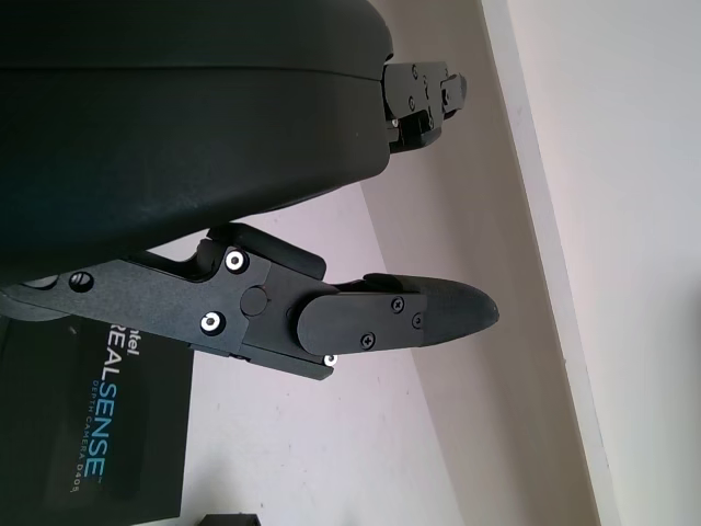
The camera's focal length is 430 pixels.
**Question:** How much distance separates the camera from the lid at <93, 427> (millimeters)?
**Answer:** 165 mm

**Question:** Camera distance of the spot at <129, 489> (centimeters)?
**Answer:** 17 cm

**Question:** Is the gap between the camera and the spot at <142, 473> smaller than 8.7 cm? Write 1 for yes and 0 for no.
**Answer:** 0

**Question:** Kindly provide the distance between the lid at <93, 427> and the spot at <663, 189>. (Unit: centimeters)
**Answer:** 58 cm

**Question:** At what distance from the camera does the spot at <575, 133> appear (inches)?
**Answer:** 20 in

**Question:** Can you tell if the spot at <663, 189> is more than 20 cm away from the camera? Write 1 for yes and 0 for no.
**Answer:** 1

